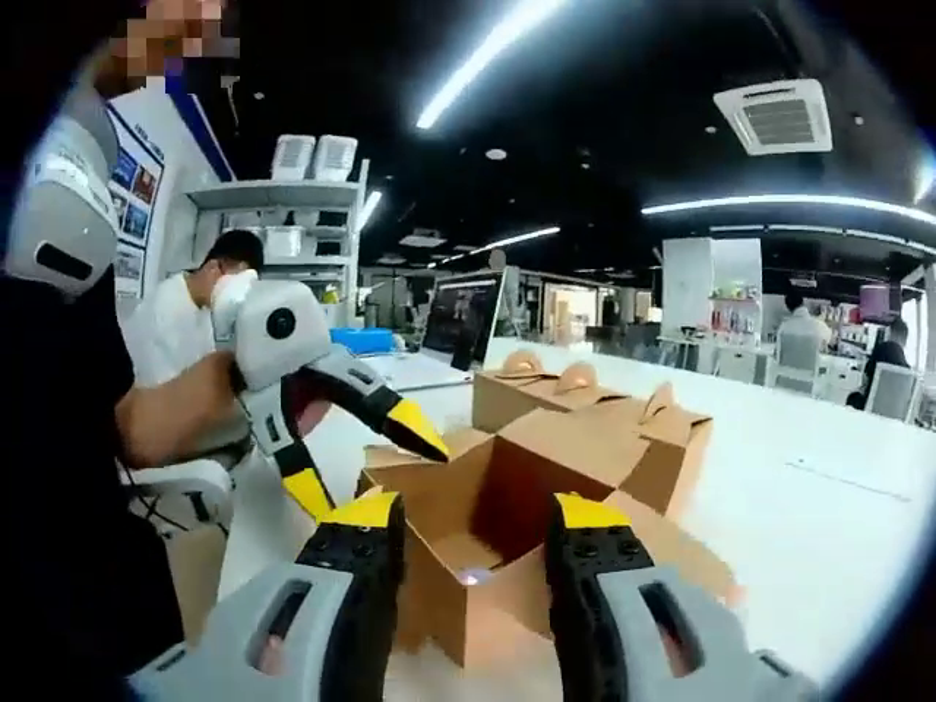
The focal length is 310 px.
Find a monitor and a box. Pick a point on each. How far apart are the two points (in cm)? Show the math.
Monitor: at (465, 300), depth ≈ 80.4 cm
Box: at (478, 508), depth ≈ 20.7 cm
Gap across the image ≈ 25.4 cm
Depth gap = 80.4 − 20.7 = 59.7 cm
Total distance = √(gap across the image² + depth gap²) = √(25.4² + 59.7²) = 64.9 cm
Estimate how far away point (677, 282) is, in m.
4.113
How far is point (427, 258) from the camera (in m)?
5.574
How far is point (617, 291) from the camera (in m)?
4.935
